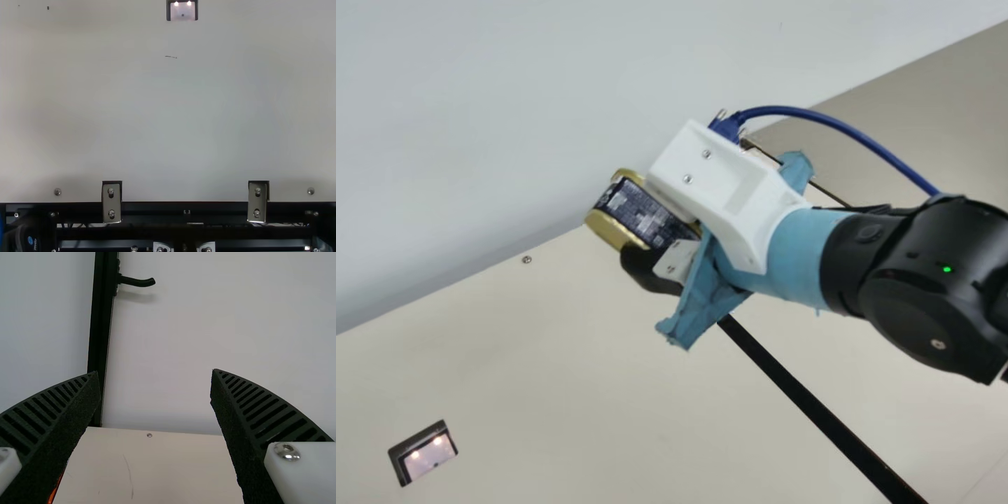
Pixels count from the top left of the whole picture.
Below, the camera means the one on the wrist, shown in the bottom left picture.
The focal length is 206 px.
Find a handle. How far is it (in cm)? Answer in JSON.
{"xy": [137, 281], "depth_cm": 49.0}
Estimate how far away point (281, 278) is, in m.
0.555
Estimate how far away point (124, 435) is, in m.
0.513
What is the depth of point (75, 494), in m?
0.351
